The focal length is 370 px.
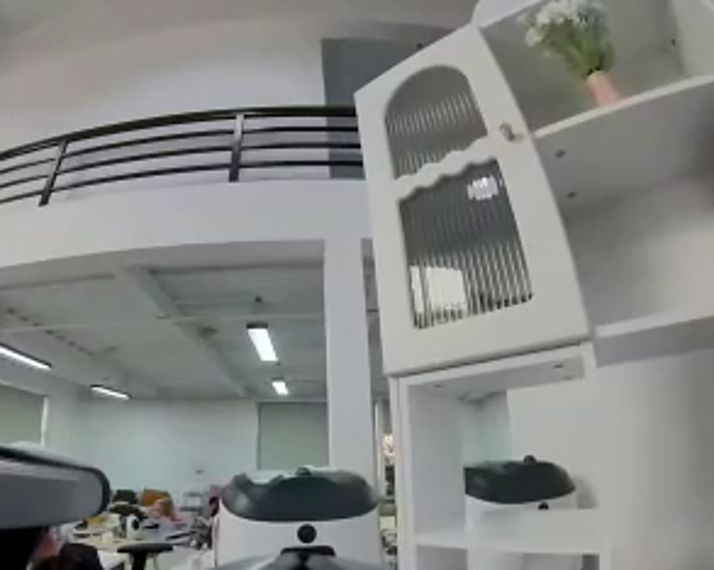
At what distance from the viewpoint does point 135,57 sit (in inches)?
114.17

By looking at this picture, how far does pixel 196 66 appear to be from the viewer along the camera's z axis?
9.585ft

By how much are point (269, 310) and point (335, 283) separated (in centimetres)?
162.5

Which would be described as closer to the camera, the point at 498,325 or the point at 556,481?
the point at 498,325

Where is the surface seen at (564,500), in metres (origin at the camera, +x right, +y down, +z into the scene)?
(0.726, 0.675, 1.027)

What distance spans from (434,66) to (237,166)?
202.7cm

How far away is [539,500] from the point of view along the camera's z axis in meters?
0.987

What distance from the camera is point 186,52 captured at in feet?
9.780

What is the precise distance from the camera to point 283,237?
2084 millimetres

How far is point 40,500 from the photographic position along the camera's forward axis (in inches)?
4.18

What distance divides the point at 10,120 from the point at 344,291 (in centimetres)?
354.0

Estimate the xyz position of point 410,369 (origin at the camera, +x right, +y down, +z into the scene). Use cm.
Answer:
(8.3, 12.4, 54.4)

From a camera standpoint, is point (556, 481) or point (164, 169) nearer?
point (556, 481)

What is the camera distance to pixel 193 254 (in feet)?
7.056

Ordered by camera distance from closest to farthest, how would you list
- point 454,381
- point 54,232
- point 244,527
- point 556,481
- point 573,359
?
1. point 573,359
2. point 454,381
3. point 244,527
4. point 556,481
5. point 54,232

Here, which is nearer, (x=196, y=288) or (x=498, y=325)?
(x=498, y=325)

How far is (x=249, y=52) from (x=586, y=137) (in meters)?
3.371

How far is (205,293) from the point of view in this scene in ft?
10.091

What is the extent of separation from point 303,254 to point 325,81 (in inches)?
80.34

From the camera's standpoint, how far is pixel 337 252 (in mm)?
2081

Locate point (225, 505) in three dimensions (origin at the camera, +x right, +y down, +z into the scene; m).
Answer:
(-0.381, 0.640, 0.894)

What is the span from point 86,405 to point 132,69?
4.294m

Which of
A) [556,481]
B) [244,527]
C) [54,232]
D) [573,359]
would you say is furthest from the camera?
[54,232]
